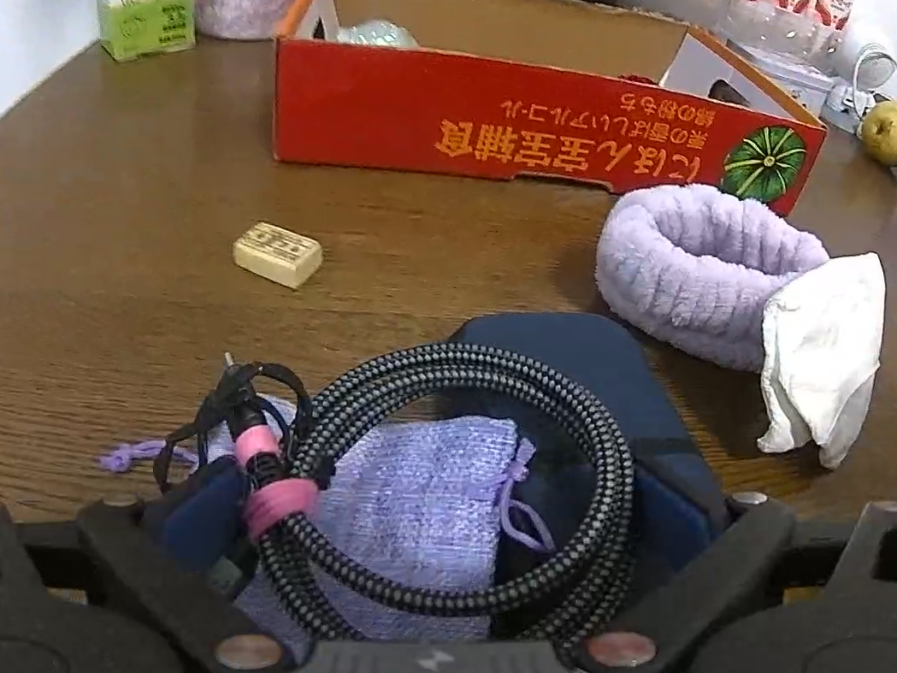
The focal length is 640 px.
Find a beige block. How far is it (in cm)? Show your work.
Pixel: (279, 254)
Edge pixels: (237, 239), (317, 270)
Apparent size = sqrt((317 - 237)^2 + (270 - 239)^2) = 86 px
Actual size: about 3.6 cm
Distance = focal length * actual size / apparent size = 640 * 3.6 / 86 = 26.8 cm
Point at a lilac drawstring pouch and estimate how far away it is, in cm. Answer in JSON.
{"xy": [416, 509], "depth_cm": 14.6}
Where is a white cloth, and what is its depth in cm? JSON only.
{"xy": [826, 355], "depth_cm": 19.4}
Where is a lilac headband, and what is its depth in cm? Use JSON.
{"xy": [698, 261], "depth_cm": 22.0}
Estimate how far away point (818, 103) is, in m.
0.530
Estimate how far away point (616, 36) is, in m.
0.502
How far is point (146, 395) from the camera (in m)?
0.200
